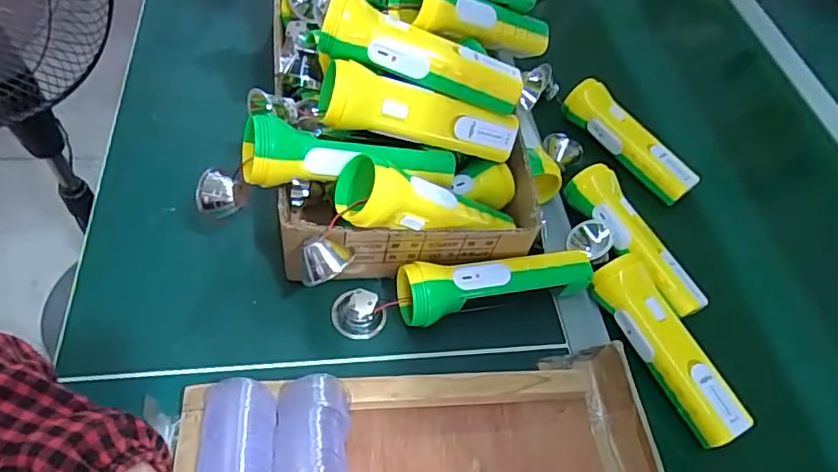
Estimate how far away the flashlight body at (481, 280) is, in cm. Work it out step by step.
Endpoints: (397, 299), (588, 255)
Real span: about 16.5 cm
Span in pixels = sqrt((588 - 397)^2 + (299 - 255)^2) = 196 px
Focal length: about 560 px
Depth = focal length * real span / span in pixels = 560 * 16.5 / 196 = 47.1 cm
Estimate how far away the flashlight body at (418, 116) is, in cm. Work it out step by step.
Endpoints: (320, 89), (518, 130)
Real span: about 16.3 cm
Span in pixels = sqrt((518 - 320)^2 + (130 - 89)^2) = 202 px
Depth = focal length * real span / span in pixels = 560 * 16.3 / 202 = 45.2 cm
